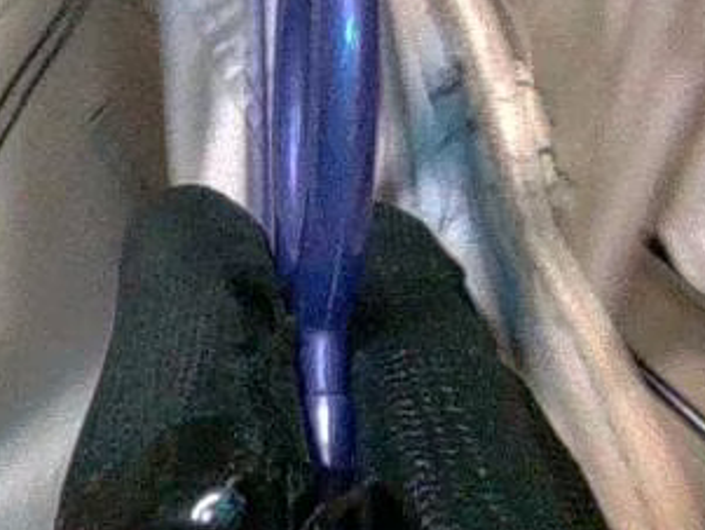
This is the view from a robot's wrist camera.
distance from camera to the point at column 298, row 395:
3in
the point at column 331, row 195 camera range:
3in
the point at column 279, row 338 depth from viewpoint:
3in
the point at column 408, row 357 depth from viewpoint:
3in
